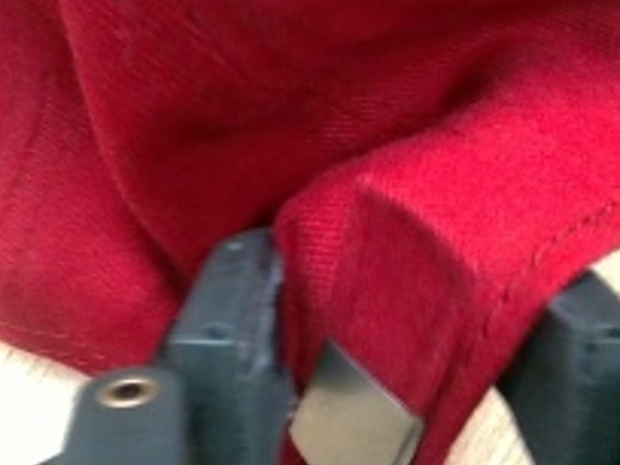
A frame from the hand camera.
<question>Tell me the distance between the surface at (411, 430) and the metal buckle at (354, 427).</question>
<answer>0.9 cm</answer>
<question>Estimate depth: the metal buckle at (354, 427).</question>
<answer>8.5 cm</answer>
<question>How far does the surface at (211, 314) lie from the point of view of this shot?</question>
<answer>7.8 cm</answer>
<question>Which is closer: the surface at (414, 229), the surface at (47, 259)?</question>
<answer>The surface at (414, 229)</answer>
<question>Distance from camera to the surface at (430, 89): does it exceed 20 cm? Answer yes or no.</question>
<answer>No</answer>
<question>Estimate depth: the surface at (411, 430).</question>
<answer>8.0 cm</answer>
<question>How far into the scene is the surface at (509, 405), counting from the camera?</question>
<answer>8.7 cm</answer>
